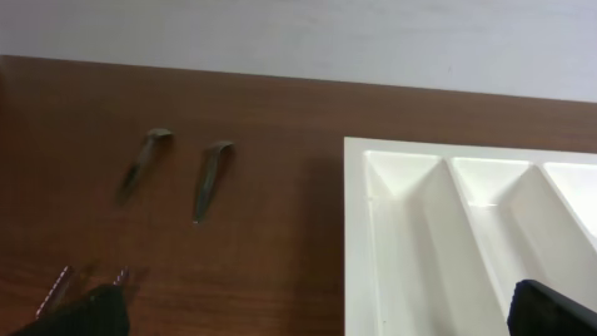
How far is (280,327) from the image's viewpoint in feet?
0.889

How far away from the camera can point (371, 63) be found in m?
0.592

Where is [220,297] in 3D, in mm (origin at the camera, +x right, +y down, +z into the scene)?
(-54, 91, 291)

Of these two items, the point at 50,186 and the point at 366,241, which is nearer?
the point at 366,241

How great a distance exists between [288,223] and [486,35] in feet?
1.330

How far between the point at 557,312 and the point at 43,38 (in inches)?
29.46

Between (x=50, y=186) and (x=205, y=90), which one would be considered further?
(x=205, y=90)

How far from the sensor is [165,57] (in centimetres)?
62.6

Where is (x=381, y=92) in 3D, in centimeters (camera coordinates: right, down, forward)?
(12.0, -11.0, 58.2)

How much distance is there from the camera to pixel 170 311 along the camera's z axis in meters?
0.281

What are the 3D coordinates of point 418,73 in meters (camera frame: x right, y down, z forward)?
(0.178, -0.140, 0.591)

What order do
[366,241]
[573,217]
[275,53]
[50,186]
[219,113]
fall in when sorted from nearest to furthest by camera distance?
[366,241] → [573,217] → [50,186] → [219,113] → [275,53]

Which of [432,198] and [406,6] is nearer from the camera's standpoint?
[432,198]

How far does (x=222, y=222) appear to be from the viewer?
354 millimetres

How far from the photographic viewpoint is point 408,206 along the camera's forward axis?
1.196 ft

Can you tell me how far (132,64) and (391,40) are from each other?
397 mm

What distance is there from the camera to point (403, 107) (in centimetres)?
54.4

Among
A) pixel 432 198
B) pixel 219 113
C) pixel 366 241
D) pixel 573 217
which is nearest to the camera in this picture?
pixel 366 241

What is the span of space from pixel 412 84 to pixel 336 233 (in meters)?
0.345

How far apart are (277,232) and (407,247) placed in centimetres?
10.8

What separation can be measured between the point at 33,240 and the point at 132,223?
73 millimetres

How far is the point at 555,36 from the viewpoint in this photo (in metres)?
0.535

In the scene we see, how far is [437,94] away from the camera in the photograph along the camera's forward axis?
0.583 metres
